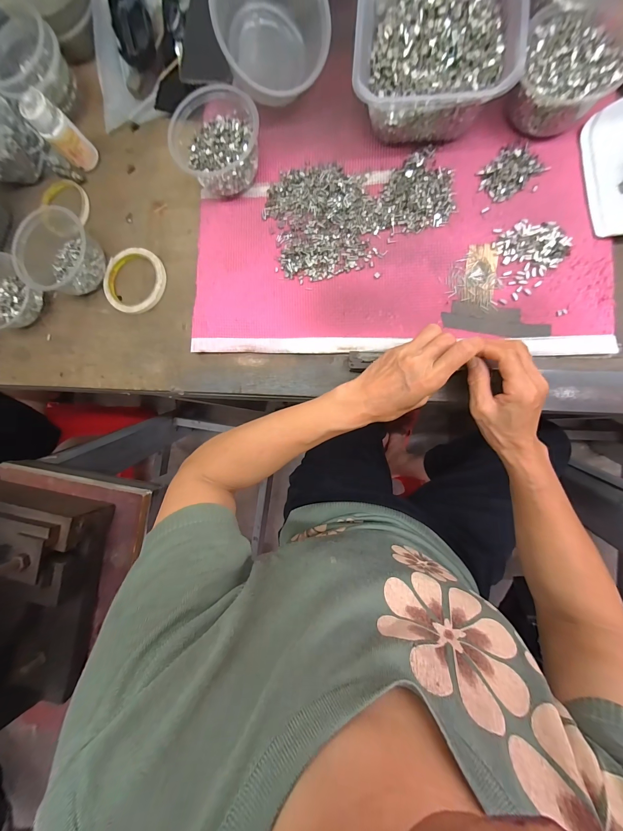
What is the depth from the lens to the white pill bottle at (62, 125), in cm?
43.1
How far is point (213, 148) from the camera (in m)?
0.363
